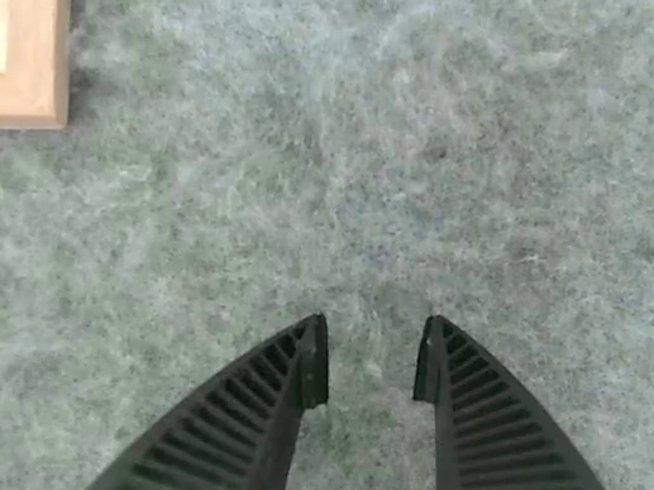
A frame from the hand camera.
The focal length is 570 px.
If you measured from the camera, would the spot at (x=36, y=76) or the spot at (x=472, y=103) be closer?
Answer: spot at (x=36, y=76)
Looking at this photo, what's the depth of the spot at (x=158, y=112) (inches)? A rough figure will do. Number only.
Answer: 6
Estimate how far from the lens the spot at (x=186, y=352) is. (Unit: inches) A rough figure will do. Number only.
Answer: 5
